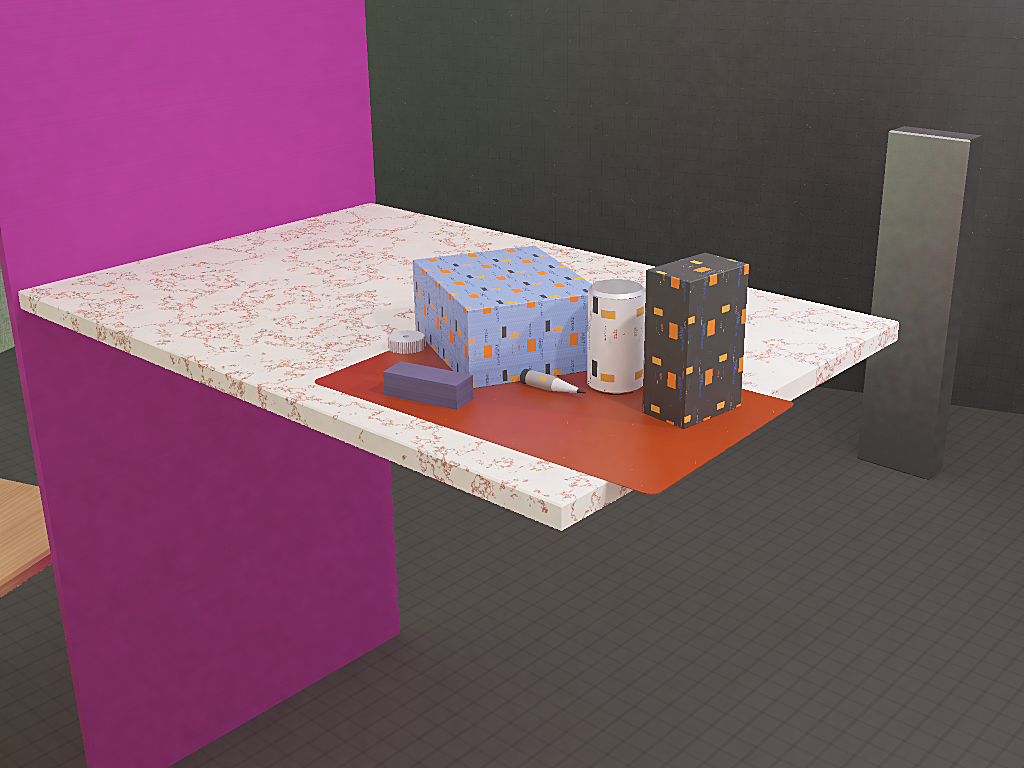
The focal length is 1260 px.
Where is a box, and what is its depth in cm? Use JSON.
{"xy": [694, 338], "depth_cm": 132.6}
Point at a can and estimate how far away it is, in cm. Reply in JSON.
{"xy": [616, 336], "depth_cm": 141.9}
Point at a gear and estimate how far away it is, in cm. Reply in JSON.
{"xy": [406, 342], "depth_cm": 158.2}
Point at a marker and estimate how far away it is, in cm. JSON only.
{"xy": [547, 382], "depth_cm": 145.5}
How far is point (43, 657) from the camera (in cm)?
263.2
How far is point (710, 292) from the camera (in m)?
1.322
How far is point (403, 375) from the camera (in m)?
1.437
